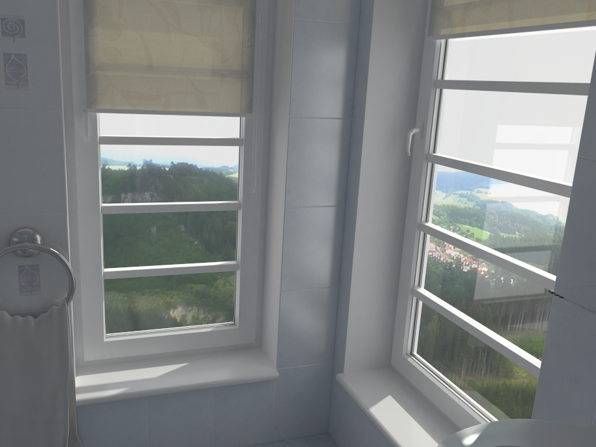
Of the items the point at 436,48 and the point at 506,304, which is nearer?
the point at 506,304

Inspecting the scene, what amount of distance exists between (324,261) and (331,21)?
90cm

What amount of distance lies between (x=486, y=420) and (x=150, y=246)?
52.9 inches

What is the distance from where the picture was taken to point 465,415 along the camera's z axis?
1.89m

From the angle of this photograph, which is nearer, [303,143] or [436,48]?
[436,48]

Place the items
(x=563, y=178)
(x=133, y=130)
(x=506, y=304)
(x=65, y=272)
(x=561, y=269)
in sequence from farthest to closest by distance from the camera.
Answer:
(x=133, y=130), (x=65, y=272), (x=506, y=304), (x=563, y=178), (x=561, y=269)

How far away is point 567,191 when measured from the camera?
149 cm

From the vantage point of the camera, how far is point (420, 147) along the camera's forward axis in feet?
6.86

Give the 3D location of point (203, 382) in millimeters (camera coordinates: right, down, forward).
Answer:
(-358, 604, 2174)

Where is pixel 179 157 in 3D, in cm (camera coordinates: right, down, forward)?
(-45, -25, 217)

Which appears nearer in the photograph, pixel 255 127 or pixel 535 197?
pixel 535 197

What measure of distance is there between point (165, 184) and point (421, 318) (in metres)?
1.09

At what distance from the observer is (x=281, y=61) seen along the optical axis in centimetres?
213

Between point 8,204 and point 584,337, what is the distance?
1.66 m

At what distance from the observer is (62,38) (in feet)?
6.37

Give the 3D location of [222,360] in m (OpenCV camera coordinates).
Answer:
(-0.31, 0.56, 2.35)

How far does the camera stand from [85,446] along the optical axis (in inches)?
82.6

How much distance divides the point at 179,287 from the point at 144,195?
0.40m

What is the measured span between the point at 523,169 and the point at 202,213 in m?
1.19

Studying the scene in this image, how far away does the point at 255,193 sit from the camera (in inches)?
90.5

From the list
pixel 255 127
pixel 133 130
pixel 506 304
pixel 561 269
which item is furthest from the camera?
pixel 255 127

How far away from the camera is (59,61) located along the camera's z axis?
1768 mm

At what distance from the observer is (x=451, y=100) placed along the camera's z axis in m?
1.94
